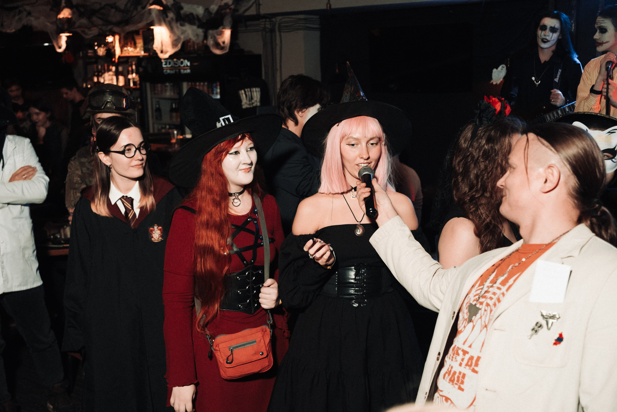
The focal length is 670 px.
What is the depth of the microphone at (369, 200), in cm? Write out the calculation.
Edge pixels: (366, 166), (369, 217)
True size parallel to the image plane ≈ 15.9 cm
Size in pixels = sqrt((369 - 366)^2 + (217 - 166)^2) = 51 px
Distance from the camera = focal length * true size / size in pixels = 670 * 15.9 / 51 = 208.9 cm
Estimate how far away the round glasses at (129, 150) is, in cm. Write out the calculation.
Edge pixels: (104, 152), (148, 143)
True size parallel to the image plane ≈ 16.3 cm
Size in pixels = sqrt((148 - 104)^2 + (152 - 143)^2) = 45 px
Distance from the camera = focal length * true size / size in pixels = 670 * 16.3 / 45 = 242.7 cm
